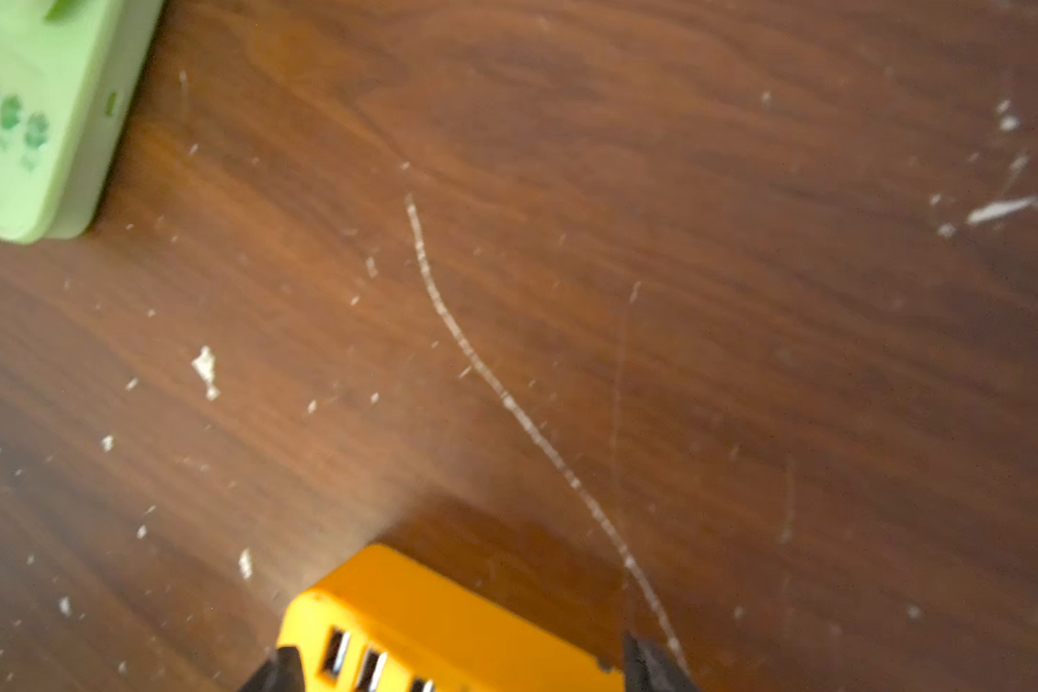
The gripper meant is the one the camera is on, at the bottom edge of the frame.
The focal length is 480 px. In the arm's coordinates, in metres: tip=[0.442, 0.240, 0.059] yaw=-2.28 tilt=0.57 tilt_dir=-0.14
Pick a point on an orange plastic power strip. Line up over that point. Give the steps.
Orange plastic power strip: pixel (489, 633)
Going straight down, the gripper lands at: (469, 652)
Error right in the picture ≈ 0.001 m
Error up in the picture ≈ 0.000 m
Picture right, in the arm's axes = (cos(yaw), sin(yaw)) = (cos(-2.28), sin(-2.28)) = (-0.651, -0.759)
Picture up, in the arm's axes = (-sin(yaw), cos(yaw)) = (0.759, -0.651)
Move = error right × picture right + error up × picture up = 0.001 × (-0.651, -0.759) + 0.000 × (0.759, -0.651) = (-0.001, -0.001) m
New position = tip + move = (0.442, 0.240) + (-0.001, -0.001) = (0.441, 0.239) m
Length of the move = √((-0.001)² + (-0.001)²) = 0.001 m
Lined up already (within 0.02 m)? 0.001 < 0.02, so yes
